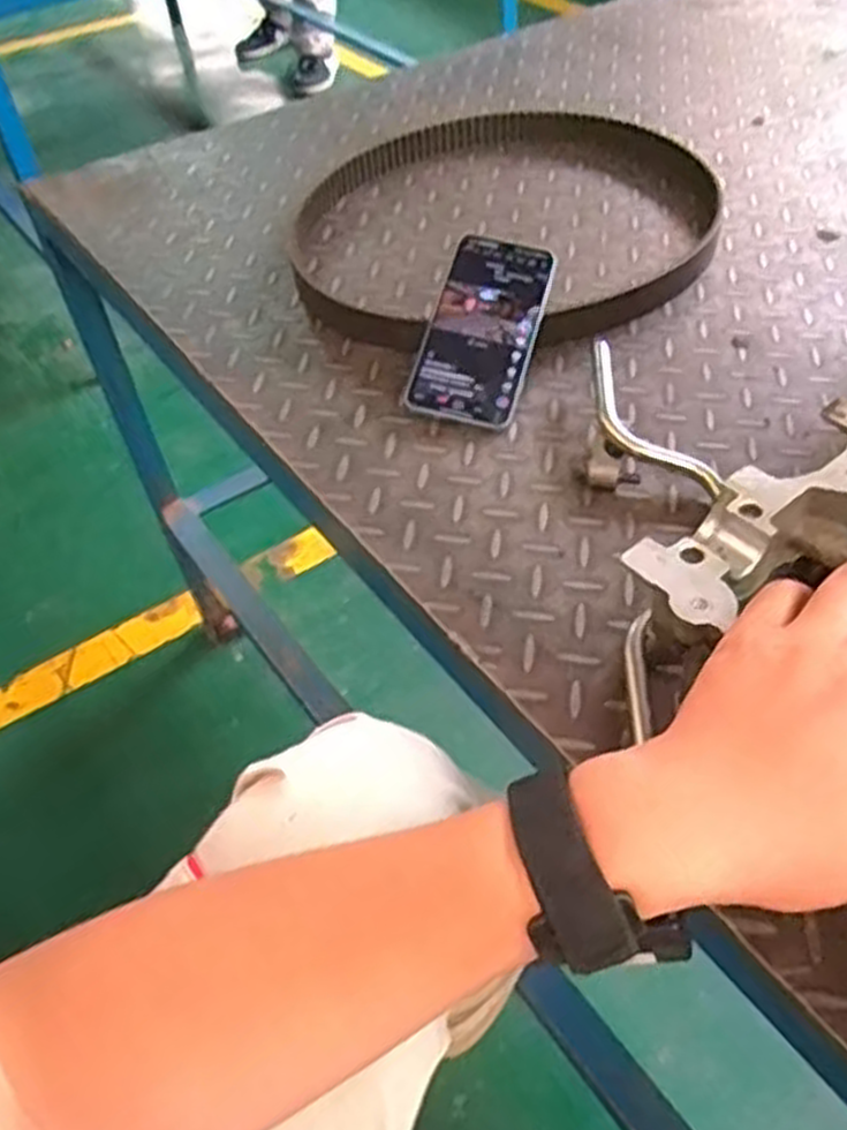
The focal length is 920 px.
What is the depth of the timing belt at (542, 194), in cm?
83.2
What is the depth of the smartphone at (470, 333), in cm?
67.6
